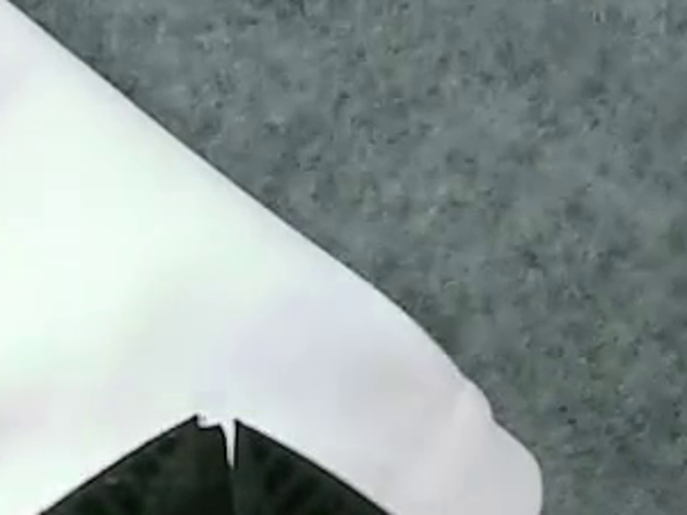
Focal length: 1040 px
Checking: how far is point (578,184) from point (314,266)?
A: 5 centimeters
B: 3 centimeters
A
Depth reading at point (314,266)?
A: 10 centimeters
B: 19 centimeters
C: 69 centimeters
D: 37 centimeters
B
So which is further, point (255,362) or point (257,474)?
A: point (257,474)
B: point (255,362)
B
Let me know the depth of point (383,234).
A: 36 centimeters
B: 20 centimeters
C: 11 centimeters
D: 6 centimeters
B
Tell me the distance from the viewpoint to point (578,184).
A: 14 centimeters
B: 21 centimeters
B
Point (358,289) is how far from the camera?
A: 12 centimeters
B: 20 centimeters
C: 7 centimeters
B
How far off is point (266,67) from whoever took this picture?
A: 12 centimeters
B: 19 centimeters
B
Between point (266,67) and point (358,289), how far is it?
A: 13 centimeters
B: 4 centimeters
C: 9 centimeters
D: 6 centimeters
B
